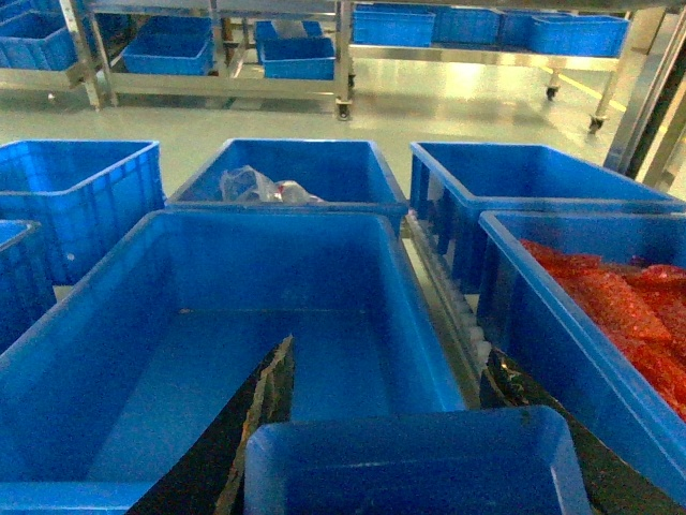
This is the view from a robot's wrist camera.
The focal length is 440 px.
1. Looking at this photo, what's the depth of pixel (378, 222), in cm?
I'd say 58.6 centimeters.
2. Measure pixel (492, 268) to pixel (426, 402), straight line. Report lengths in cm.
Just about 31.8 centimeters.
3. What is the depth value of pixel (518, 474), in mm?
About 61 millimeters from the camera.
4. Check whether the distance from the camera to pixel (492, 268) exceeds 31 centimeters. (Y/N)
Y
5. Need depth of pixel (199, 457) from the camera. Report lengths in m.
The depth is 0.064 meters.
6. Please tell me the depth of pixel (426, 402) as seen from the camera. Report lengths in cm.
It's about 32.3 centimeters away.
